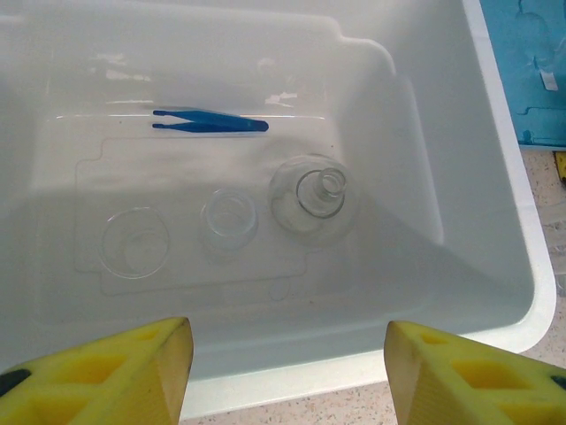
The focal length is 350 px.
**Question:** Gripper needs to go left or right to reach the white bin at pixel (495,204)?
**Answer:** To grasp the white bin at pixel (495,204), the jaws have to slide right.

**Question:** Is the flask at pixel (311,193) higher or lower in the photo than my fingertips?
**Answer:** The flask at pixel (311,193) is higher in the photo.

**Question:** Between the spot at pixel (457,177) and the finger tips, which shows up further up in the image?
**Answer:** In the image, the spot at pixel (457,177) appears further up.

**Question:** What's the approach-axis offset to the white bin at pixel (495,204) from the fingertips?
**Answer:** The gripper's remaining advance to be level with the white bin at pixel (495,204) is 0.102m.

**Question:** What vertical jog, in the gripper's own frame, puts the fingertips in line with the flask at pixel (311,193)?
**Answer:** For the arm to point straight at the flask at pixel (311,193), its up/down shift in the gripper's frame is 0.035m down.

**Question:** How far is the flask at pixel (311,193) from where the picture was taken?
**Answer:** The scene depth at the flask at pixel (311,193) is 0.265m.

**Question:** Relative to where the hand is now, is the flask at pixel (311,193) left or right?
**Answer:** For alignment with the flask at pixel (311,193), the direction of travel is right.

